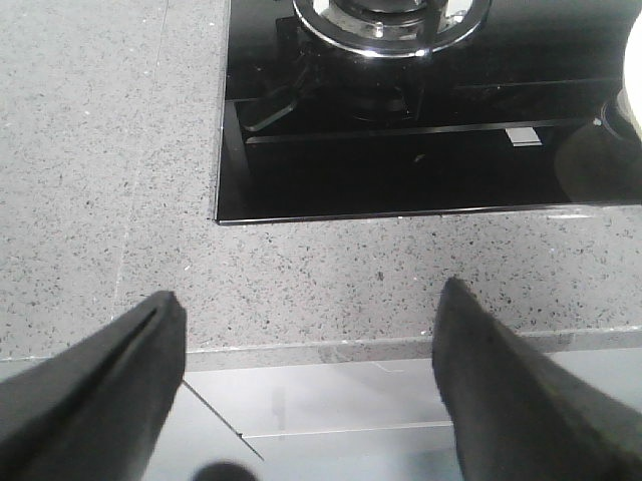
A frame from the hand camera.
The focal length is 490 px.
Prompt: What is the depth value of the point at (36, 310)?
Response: roughly 308mm

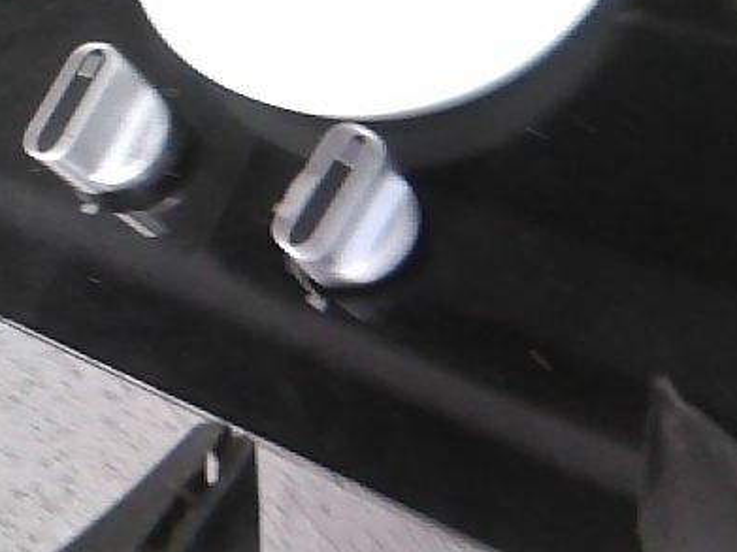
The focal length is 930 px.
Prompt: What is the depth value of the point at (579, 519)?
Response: roughly 265mm

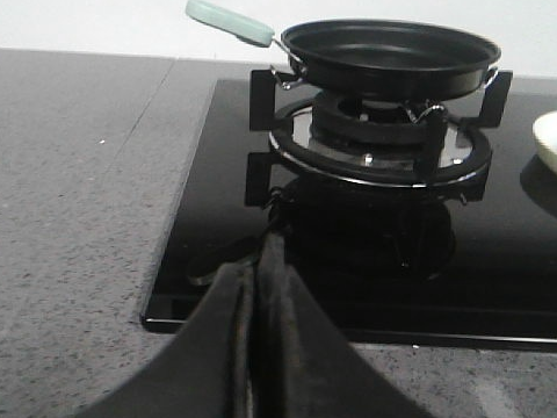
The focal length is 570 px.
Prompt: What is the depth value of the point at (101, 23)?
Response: roughly 692mm

